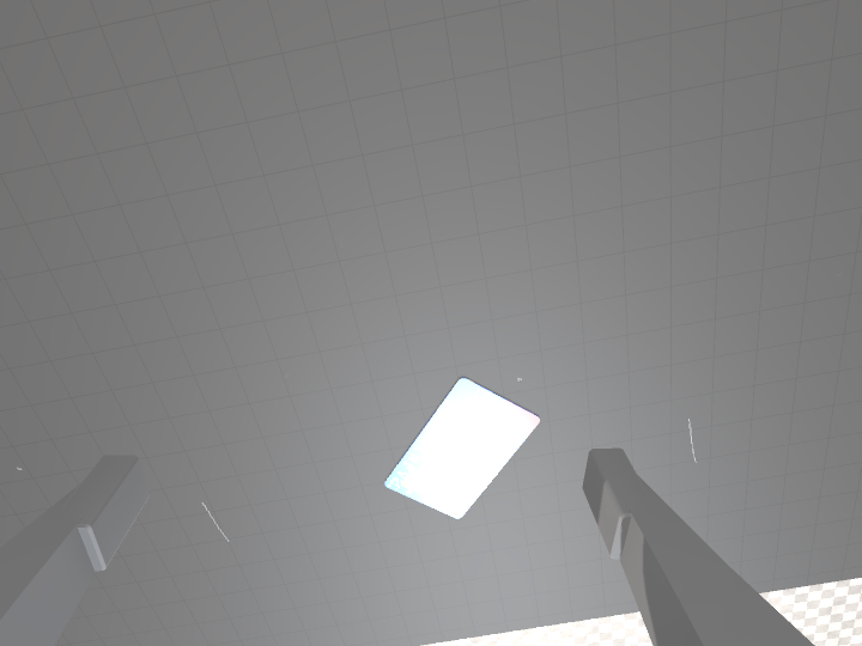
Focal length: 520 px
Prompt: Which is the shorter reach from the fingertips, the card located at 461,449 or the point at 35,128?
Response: The card located at 461,449.

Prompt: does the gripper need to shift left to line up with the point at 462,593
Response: No.

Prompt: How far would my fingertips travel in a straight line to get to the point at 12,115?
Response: 0.228 metres.

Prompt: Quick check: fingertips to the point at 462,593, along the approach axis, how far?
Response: 0.135 metres.

